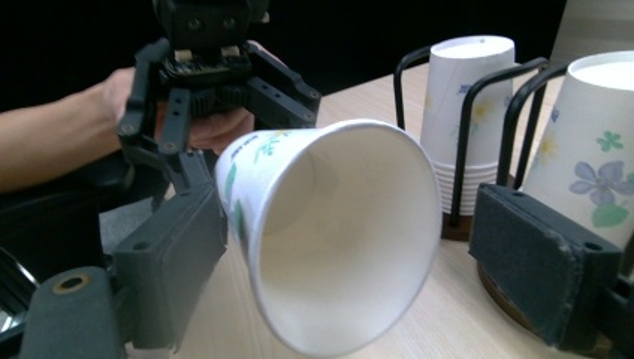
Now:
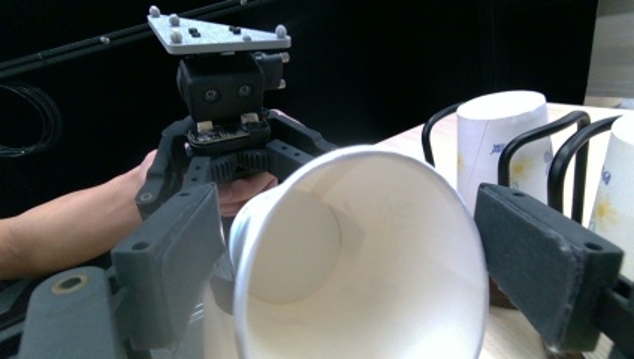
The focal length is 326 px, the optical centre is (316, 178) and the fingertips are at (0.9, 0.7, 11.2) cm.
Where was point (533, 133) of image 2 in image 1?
[498, 75]
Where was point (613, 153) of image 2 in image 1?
[565, 93]
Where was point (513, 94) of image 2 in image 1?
[485, 38]
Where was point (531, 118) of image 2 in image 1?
[499, 61]
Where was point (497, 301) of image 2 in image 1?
[443, 233]
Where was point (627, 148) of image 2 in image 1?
[580, 87]
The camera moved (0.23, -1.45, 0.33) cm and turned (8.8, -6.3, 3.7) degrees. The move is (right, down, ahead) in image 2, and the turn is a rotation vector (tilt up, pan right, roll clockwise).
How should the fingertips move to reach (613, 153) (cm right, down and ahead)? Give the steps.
In image 1: (565, 93)
Lens distortion: small
Corrected for the turn = (565, 93) rotated by (-8.8, 6.3, -3.7) degrees = (612, 121)
Disparity in y = 121 - 153 = -32 px
Pixels from centre = 121 - 178 = -57 px
Depth = (focal length * move down - pixels from centre * move ahead) / disparity = (326 * (-1.45) - (-57) * 0.33) / (-32) = (-472.7 - (-18.81)) / (-32) = -453.89 / (-32) = 14.2 cm
Right of the camera ≈ 13.1 cm
Down from the camera ≈ -1.1 cm
From the fingertips = (right, down, depth) - fingertips = (13.1, -1.1, 14.2) - (0.9, 0.7, 11.2) = (12.2, -1.8, 3.0) cm
Is that point where the fingertips would close? no
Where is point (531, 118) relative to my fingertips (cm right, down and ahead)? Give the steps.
In image 1: (499, 61)
Lens distortion: small
Corrected for the turn = (499, 61) rotated by (-8.8, 6.3, -3.7) degrees = (533, 96)
Disparity in y = 96 - 118 = -22 px
Pixels from centre = 96 - 178 = -82 px
Depth = (focal length * move down - pixels from centre * move ahead) / disparity = (326 * (-1.45) - (-82) * 0.33) / (-22) = (-472.7 - (-27.06)) / (-22) = -445.64 / (-22) = 20.3 cm
Right of the camera = (x - centre x) * depth / focal length = (531 - 316) * 20.3 / 326 = 13.4 cm
Down from the camera = (y - centre y) * depth / focal length = (118 - 178) * 20.3 / 326 = -3.7 cm
From the fingertips = (right, down, depth) - fingertips = (13.4, -3.7, 20.3) - (0.9, 0.7, 11.2) = (12.5, -4.4, 9.1) cm
Is that point where the fingertips would close? no
